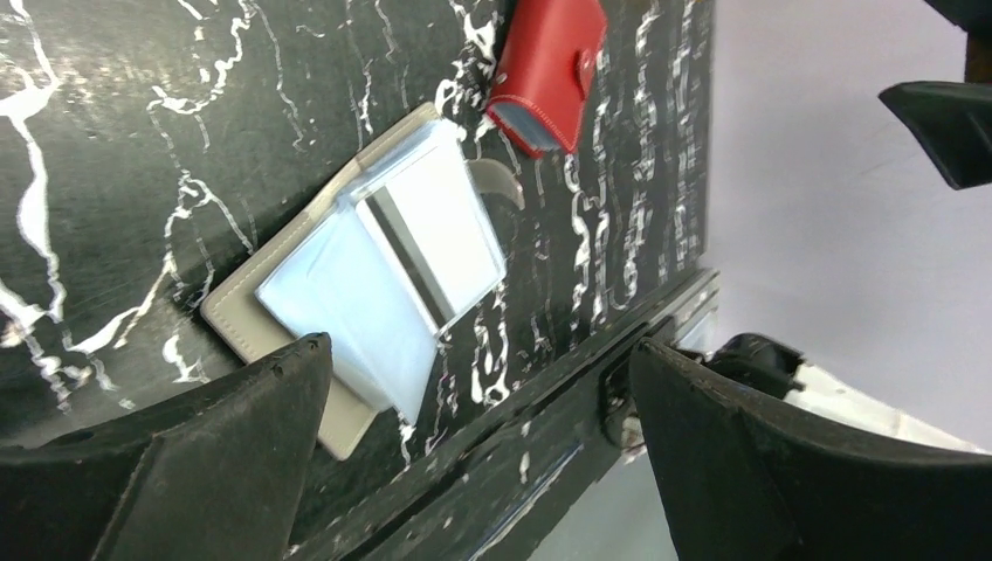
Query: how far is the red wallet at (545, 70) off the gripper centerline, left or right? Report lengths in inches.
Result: 1.5 in to the right.
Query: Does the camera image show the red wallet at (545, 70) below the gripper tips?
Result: No.
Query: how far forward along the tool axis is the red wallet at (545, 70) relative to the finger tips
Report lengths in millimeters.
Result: 211 mm.
